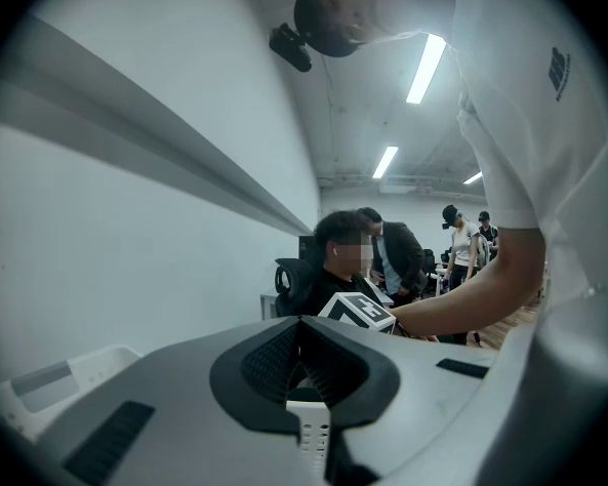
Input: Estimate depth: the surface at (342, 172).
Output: 4.16 m
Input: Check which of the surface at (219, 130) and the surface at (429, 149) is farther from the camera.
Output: the surface at (429, 149)
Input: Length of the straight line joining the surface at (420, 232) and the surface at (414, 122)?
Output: 3.42 m
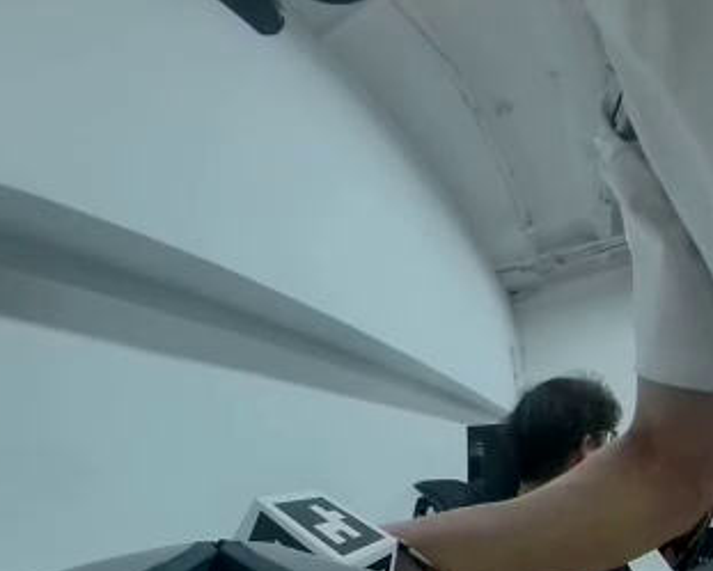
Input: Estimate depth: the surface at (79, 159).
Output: 0.47 m
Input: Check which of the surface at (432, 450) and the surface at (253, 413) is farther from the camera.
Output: the surface at (432, 450)
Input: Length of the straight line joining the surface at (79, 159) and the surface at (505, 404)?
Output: 3.35 m
